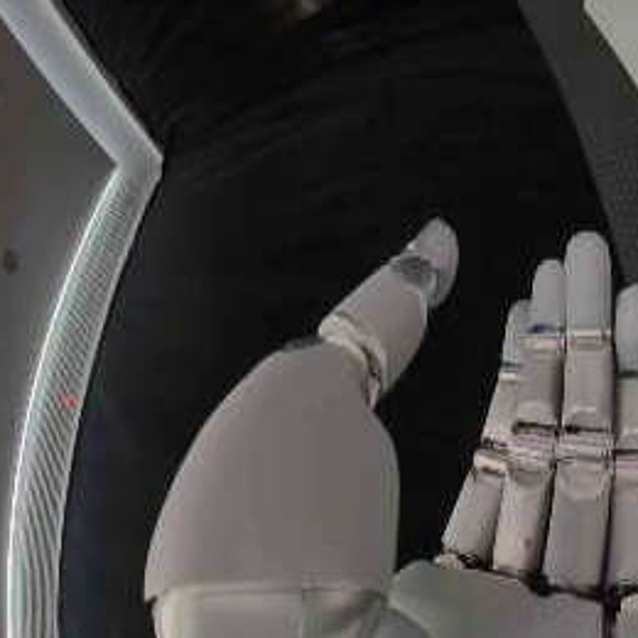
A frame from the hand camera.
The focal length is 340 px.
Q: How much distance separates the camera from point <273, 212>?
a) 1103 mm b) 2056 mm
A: a) 1103 mm
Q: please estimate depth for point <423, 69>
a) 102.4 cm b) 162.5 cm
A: a) 102.4 cm
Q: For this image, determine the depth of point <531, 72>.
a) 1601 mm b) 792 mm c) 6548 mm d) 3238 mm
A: b) 792 mm
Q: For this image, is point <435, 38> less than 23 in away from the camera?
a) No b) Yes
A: a) No
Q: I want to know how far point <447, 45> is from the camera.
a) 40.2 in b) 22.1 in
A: a) 40.2 in
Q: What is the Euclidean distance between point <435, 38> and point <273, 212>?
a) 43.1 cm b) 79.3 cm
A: b) 79.3 cm
